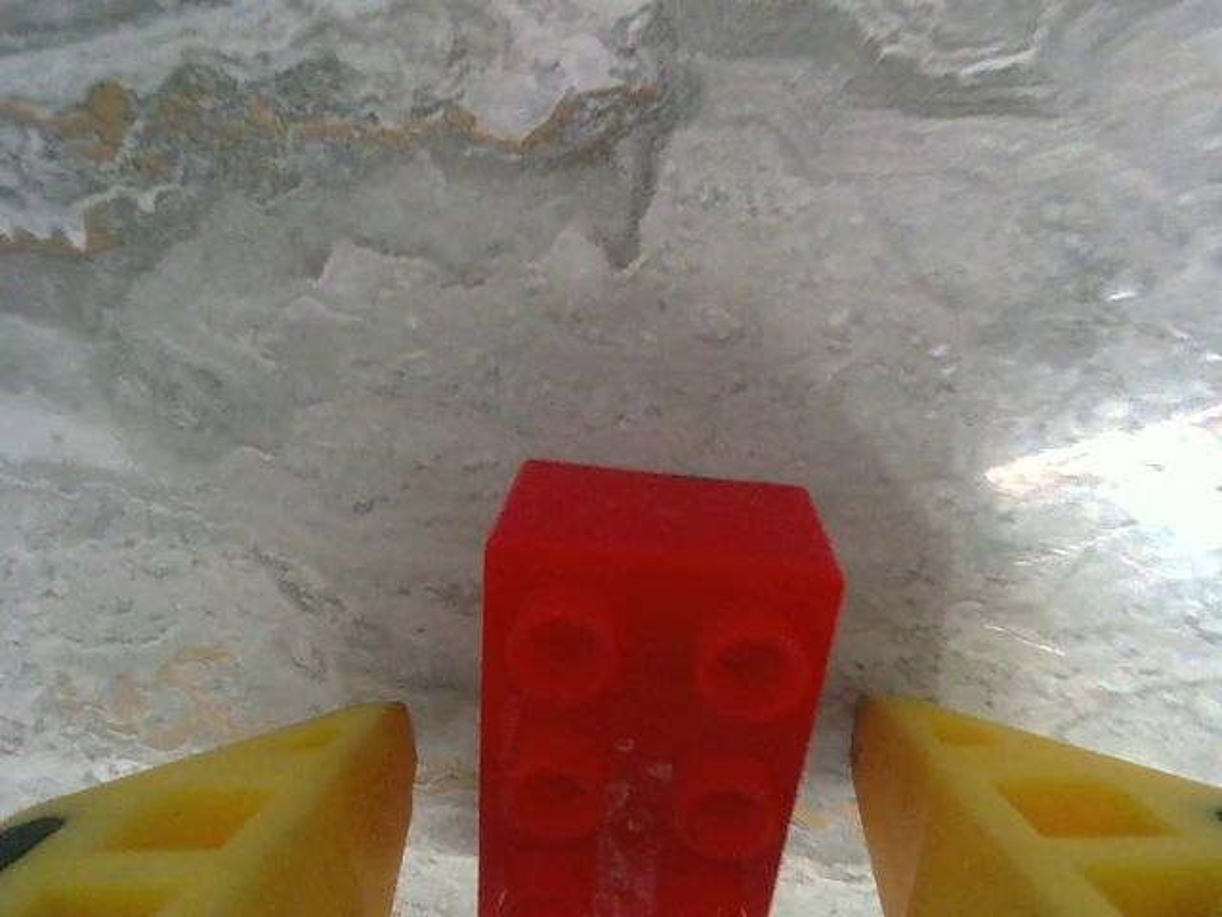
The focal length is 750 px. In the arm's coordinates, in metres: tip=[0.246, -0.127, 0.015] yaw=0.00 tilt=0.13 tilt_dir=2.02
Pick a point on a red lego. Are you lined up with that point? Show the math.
Red lego: pixel (659, 688)
Where the gripper would land: (630, 741)
Offset right in the picture ≈ 0.003 m
Offset up in the picture ≈ 0.021 m
Picture right, in the arm's axes = (cos(yaw), sin(yaw)) = (cos(0.00), sin(0.00)) = (1.000, 0.000)
Picture up, in the arm's axes = (-sin(yaw), cos(yaw)) = (0.000, 1.000)
Move = offset right × picture right + offset up × picture up = 0.003 × (1.000, 0.000) + 0.021 × (0.000, 1.000) = (0.003, 0.021) m
Target = tip + move = (0.246, -0.127) + (0.003, 0.021) = (0.249, -0.106) m
Length of the move = √(0.003² + 0.021²) = 0.021 m
Lined up (within 0.02 m)? 0.021 ≥ 0.02, so no
